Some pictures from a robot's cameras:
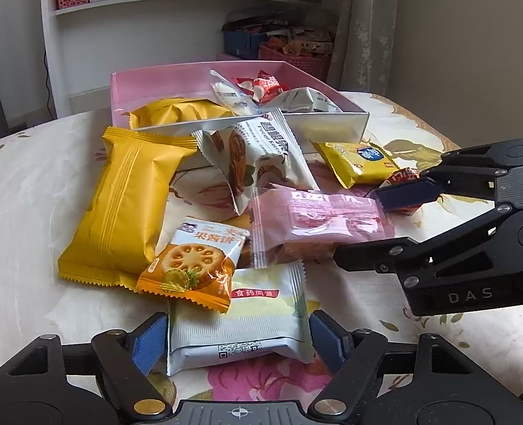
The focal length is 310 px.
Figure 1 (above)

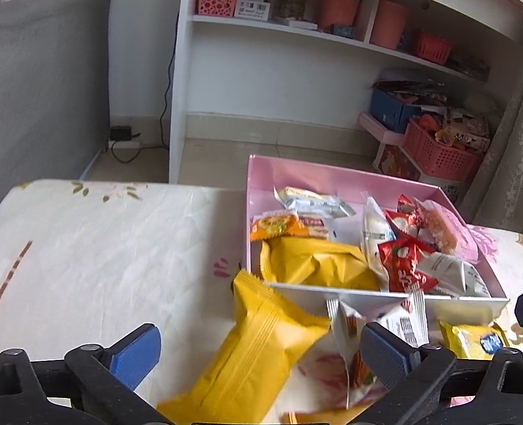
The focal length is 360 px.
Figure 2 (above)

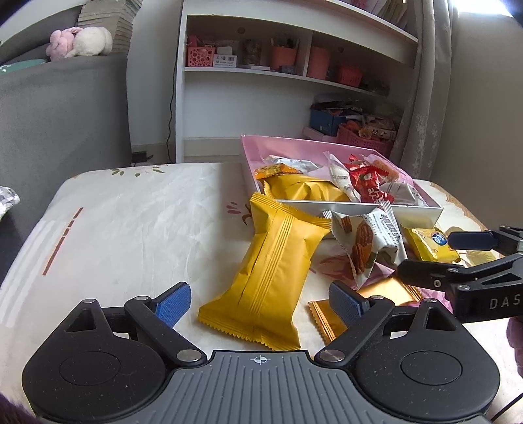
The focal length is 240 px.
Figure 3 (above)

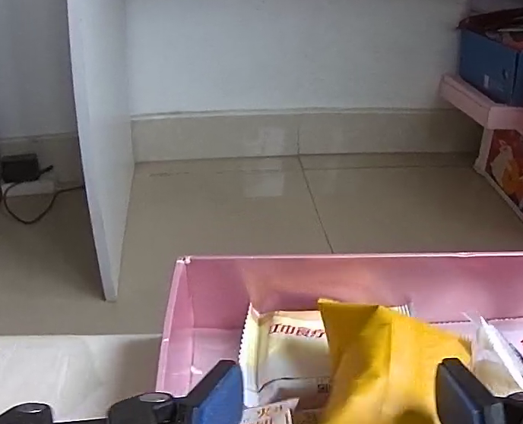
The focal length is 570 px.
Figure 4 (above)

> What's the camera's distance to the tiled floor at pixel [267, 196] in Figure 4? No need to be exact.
About 1017 mm
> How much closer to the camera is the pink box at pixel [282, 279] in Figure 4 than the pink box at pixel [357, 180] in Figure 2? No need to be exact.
149 mm
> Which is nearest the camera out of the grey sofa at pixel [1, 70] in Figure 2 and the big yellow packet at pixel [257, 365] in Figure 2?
The big yellow packet
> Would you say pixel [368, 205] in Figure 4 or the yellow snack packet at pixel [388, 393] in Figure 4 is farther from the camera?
Pixel [368, 205] in Figure 4
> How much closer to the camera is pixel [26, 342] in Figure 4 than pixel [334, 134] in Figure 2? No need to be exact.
1001 mm
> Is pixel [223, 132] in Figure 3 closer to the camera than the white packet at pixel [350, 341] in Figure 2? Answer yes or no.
No
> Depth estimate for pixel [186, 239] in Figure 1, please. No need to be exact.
About 171 mm
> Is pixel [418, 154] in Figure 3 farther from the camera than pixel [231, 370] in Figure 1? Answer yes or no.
Yes
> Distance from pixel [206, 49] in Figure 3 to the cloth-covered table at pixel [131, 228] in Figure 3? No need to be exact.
About 826 mm
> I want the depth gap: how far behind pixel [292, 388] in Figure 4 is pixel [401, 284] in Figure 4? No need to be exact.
About 48 mm
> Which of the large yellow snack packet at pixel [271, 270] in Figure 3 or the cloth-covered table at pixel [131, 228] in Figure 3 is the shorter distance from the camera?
The large yellow snack packet
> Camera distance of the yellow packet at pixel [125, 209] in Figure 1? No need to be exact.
About 164 mm
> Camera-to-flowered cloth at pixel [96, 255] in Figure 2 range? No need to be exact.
About 298 mm
